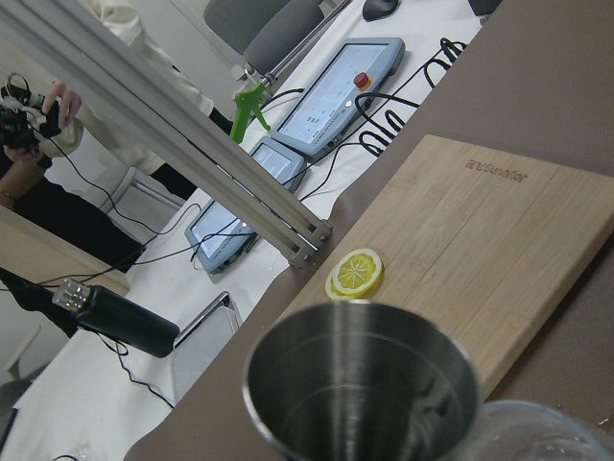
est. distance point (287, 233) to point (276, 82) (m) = 0.814
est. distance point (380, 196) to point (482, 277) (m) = 0.177
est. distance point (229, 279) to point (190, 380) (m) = 0.215
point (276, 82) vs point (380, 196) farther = point (276, 82)
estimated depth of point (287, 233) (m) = 0.541
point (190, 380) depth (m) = 0.711
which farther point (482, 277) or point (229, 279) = point (229, 279)
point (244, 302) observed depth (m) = 0.798
